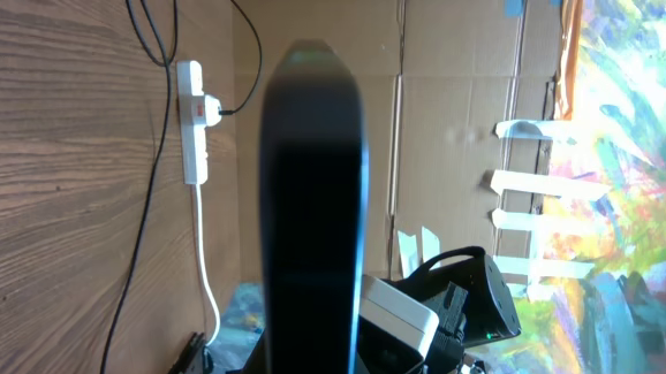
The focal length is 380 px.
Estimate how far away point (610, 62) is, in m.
0.975
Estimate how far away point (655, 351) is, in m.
1.154
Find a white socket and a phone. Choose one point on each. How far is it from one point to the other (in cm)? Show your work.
White socket: pixel (190, 127), depth ≈ 62.2 cm
Phone: pixel (313, 219), depth ≈ 5.1 cm
Difference in the image plane ≈ 24.6 cm
Depth difference = 62.2 − 5.1 = 57.1 cm
Straight-line distance = √(difference in the image plane² + depth difference²) = √(24.6² + 57.1²) = 62.2 cm
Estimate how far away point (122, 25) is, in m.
0.442
